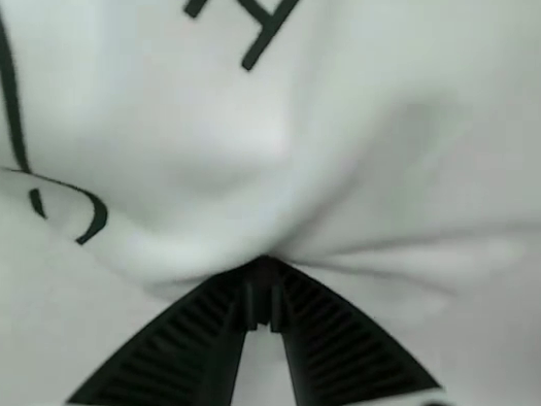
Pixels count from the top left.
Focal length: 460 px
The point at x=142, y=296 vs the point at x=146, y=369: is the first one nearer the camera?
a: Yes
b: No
b

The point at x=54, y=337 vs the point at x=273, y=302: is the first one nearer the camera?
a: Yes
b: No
b

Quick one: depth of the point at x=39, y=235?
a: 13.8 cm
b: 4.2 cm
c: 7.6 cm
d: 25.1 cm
a

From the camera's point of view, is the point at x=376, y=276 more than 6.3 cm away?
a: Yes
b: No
a

